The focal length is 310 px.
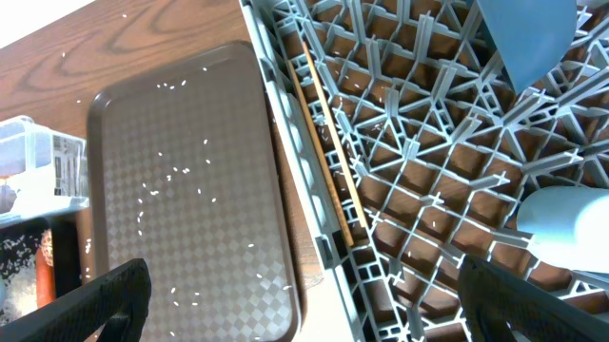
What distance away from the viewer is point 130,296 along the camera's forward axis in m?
0.085

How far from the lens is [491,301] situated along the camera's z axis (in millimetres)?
78

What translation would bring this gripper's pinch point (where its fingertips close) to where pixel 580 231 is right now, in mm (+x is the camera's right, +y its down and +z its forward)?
(199, 9, 123)

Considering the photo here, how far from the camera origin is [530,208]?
0.282 m

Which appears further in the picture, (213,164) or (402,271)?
(213,164)

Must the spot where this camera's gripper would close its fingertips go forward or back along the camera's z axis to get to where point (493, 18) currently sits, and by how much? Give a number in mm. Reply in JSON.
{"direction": "forward", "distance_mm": 88}

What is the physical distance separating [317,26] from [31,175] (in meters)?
0.415

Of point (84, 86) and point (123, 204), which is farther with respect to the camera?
point (84, 86)

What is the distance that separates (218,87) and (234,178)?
0.440ft

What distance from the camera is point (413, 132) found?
1.150 feet

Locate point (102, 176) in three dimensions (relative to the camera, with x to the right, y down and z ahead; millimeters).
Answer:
(-310, 11, 478)

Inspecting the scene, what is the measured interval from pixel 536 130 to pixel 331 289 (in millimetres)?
258

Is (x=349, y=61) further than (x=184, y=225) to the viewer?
No

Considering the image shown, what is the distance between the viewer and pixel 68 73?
53.5 cm

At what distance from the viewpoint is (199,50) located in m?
0.463

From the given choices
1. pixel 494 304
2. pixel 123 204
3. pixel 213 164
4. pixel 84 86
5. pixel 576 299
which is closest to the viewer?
pixel 494 304

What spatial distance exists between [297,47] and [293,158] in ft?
0.622

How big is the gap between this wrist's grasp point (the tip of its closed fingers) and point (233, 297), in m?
0.336

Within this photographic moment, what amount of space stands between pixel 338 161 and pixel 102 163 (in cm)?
37.3

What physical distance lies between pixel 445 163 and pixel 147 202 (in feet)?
1.309

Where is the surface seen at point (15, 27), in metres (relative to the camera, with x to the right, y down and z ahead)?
(-0.523, -0.261, 0.562)

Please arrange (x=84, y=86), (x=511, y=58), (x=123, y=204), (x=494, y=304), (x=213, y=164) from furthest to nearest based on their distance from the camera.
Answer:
(x=84, y=86) → (x=123, y=204) → (x=213, y=164) → (x=511, y=58) → (x=494, y=304)

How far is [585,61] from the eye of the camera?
0.301 metres

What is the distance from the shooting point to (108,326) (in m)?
0.082

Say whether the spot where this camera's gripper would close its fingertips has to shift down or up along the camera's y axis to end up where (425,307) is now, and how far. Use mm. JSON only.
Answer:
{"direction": "down", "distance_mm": 114}

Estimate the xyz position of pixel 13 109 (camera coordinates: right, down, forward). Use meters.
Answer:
(-0.527, -0.110, 0.561)

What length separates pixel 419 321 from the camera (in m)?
0.314
